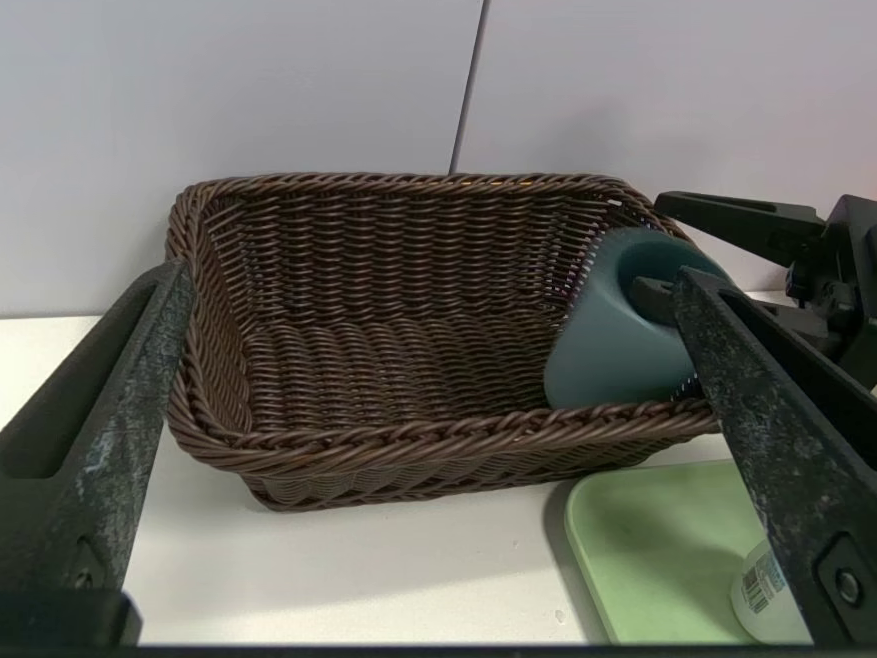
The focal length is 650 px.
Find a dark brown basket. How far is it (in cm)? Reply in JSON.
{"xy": [387, 284], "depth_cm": 43.1}
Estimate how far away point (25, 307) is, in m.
0.417
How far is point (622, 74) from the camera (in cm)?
38.2
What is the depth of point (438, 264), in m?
0.430
